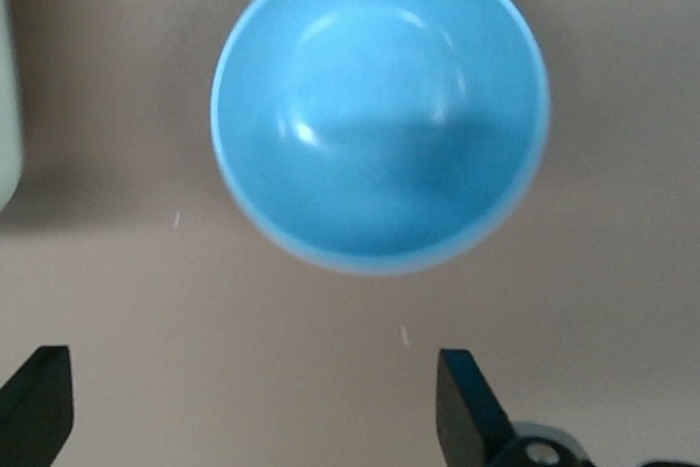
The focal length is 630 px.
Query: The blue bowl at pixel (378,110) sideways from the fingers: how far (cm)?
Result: right by 5.1 cm
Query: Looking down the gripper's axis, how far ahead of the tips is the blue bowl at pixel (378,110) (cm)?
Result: 13.8 cm
